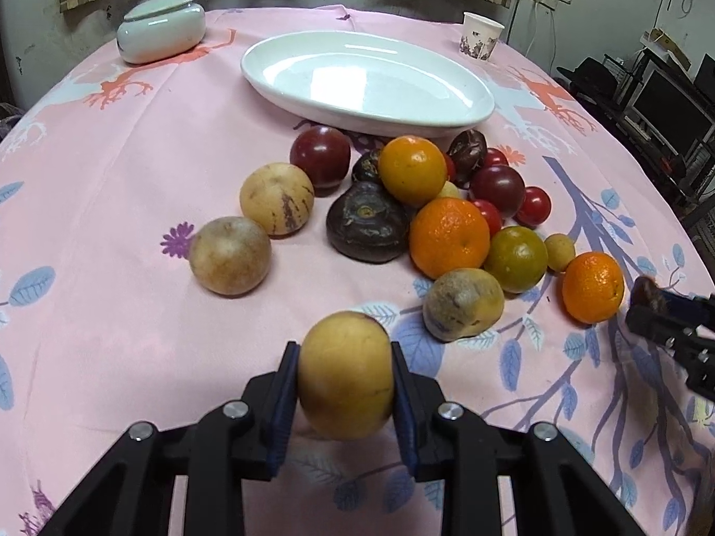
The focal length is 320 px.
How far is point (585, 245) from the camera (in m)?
0.22
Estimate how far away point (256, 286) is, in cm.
15.4
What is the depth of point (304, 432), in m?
0.12
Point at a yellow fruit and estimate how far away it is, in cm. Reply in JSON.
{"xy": [346, 375], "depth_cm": 9.3}
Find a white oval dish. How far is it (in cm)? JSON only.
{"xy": [368, 85], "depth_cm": 29.8}
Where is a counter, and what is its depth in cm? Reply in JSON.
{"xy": [96, 187], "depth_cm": 18.2}
